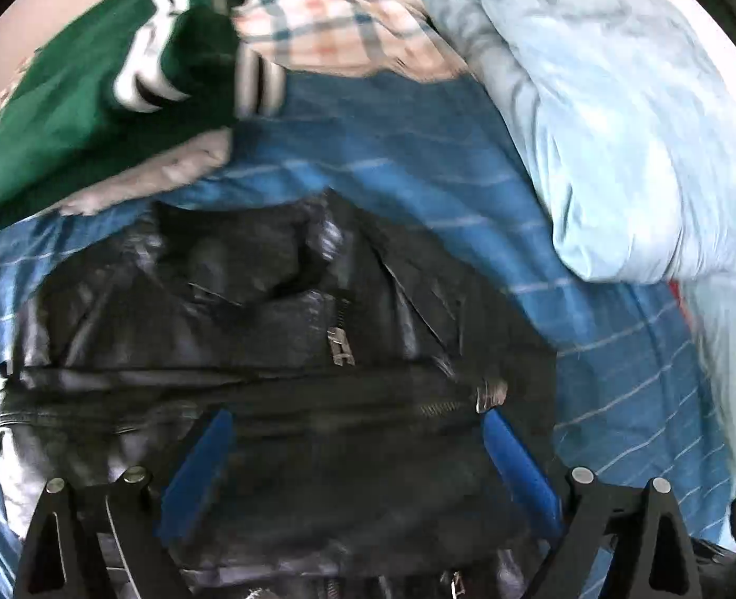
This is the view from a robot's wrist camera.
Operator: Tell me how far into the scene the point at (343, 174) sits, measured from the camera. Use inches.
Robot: 12.0
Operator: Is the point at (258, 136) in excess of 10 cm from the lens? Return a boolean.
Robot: True
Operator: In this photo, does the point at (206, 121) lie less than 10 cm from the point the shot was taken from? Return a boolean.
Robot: False
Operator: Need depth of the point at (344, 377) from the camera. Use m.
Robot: 0.213
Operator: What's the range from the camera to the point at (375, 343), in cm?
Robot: 23.2
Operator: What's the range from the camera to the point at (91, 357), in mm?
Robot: 174
